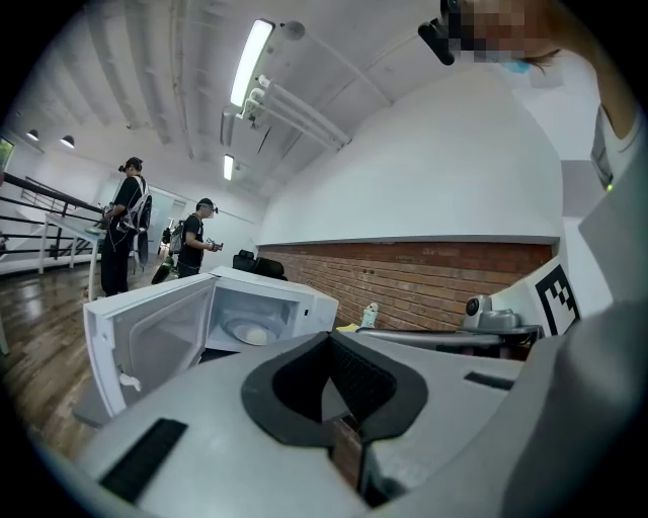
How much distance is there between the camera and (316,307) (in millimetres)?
520

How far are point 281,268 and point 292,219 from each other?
1.018 metres

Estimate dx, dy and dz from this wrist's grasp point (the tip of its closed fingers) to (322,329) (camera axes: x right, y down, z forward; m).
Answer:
(-0.015, 0.213, 0.420)

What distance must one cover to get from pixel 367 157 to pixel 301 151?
1694 millimetres

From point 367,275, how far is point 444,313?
60.1 cm

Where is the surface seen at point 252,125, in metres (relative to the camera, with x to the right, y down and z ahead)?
(-1.023, -1.876, 1.675)

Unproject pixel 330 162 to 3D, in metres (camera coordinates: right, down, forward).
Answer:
(0.088, -1.320, 1.939)

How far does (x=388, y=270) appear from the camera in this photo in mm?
1020

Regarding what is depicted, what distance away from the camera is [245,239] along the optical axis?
4265 millimetres

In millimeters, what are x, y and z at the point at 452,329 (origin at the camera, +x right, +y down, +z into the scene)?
(648, 369, 602)

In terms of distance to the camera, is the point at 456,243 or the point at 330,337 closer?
the point at 330,337

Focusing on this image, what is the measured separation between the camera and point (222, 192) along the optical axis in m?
3.785

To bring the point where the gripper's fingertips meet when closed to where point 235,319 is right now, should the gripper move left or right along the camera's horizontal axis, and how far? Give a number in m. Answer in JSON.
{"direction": "left", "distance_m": 0.388}

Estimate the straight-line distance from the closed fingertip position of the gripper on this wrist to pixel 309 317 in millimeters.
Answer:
460

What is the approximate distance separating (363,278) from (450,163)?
986 mm

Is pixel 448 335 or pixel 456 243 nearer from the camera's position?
pixel 448 335

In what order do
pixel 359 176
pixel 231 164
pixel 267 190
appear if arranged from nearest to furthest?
1. pixel 359 176
2. pixel 231 164
3. pixel 267 190

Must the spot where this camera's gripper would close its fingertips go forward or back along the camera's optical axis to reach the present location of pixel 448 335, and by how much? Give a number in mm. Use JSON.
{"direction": "back", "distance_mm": 34}

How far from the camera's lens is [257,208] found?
441.0cm

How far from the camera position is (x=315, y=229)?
173.0 centimetres

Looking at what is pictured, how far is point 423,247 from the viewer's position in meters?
0.854

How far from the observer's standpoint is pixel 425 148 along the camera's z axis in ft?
2.716

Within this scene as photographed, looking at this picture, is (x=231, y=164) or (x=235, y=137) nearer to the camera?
(x=235, y=137)

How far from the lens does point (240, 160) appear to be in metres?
2.649

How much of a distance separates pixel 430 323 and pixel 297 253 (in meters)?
1.859

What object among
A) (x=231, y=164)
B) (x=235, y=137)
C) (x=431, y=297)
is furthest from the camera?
(x=231, y=164)

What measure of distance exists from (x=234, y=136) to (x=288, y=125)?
890 millimetres
